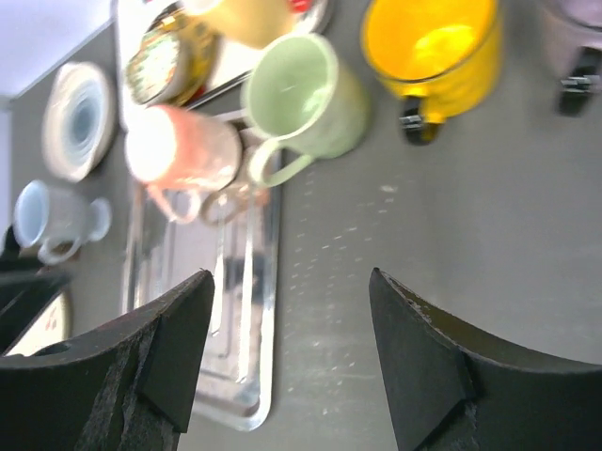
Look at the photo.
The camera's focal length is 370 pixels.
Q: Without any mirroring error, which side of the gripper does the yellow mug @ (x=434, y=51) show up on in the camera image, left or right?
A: right
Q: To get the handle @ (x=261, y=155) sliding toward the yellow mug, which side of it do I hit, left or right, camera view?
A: left
